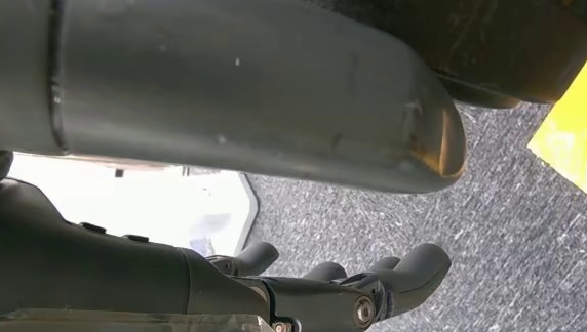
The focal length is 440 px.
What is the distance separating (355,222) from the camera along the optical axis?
0.818 m

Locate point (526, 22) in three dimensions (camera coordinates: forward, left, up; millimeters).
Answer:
(76, -40, 25)

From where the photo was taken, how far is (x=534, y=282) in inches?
21.49

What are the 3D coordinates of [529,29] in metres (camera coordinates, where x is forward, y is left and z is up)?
(0.077, -0.041, 0.024)

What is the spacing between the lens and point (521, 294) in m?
0.558

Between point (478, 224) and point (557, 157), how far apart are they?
0.141m

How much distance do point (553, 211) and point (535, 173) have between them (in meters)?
0.053

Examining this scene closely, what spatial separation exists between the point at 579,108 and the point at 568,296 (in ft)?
0.754

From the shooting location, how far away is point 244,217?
1.114 m

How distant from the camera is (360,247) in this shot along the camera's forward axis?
80.6 centimetres

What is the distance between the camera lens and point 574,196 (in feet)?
1.677

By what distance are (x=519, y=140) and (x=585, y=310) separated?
0.225 metres

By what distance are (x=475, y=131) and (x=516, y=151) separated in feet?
0.226

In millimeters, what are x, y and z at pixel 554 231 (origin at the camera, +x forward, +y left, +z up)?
(528, -327, -81)

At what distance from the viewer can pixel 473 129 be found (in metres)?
0.625

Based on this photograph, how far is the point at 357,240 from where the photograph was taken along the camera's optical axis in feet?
2.669

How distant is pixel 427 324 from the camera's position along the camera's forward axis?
2.238ft
